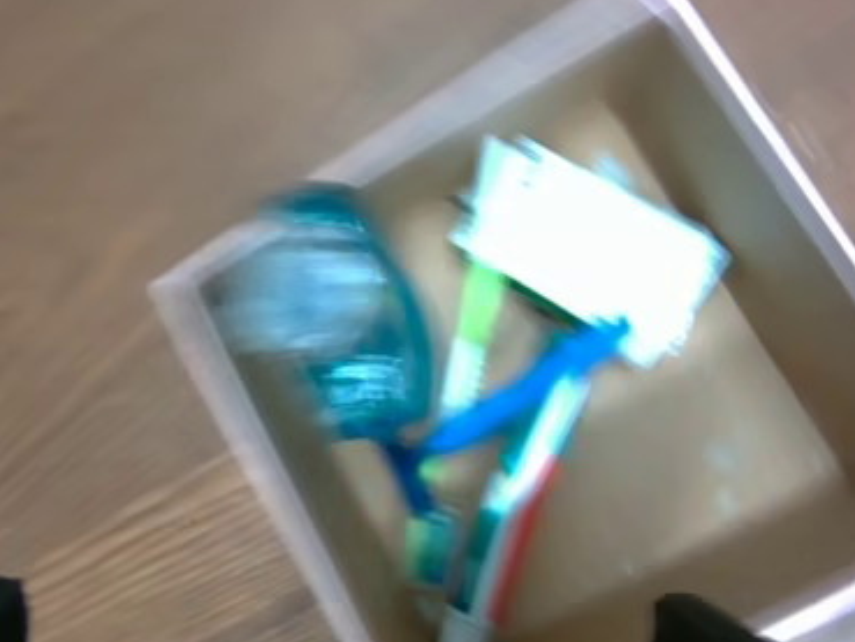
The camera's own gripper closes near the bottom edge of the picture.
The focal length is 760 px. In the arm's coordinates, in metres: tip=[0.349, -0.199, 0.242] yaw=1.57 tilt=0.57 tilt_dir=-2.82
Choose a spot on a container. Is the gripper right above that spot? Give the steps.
Container: pixel (786, 480)
Going straight down, the gripper lands at: (437, 475)
Offset right in the image ≈ 0.142 m
Offset up in the image ≈ 0.001 m
Image right, in the arm's axes = (cos(yaw), sin(yaw)) = (cos(1.57), sin(1.57)) = (0.001, 1.000)
Image up, in the arm's axes = (-sin(yaw), cos(yaw)) = (-1.000, 0.001)
Move = offset right × image right + offset up × image up = 0.142 × (0.001, 1.000) + 0.001 × (-1.000, 0.001) = (-0.001, 0.142) m
New position = tip + move = (0.349, -0.199) + (-0.001, 0.142) = (0.348, -0.057) m
Distance to move = √((-0.001)² + 0.142²) = 0.142 m
Lined up (within 0.02 m)? 0.142 ≥ 0.02, so no
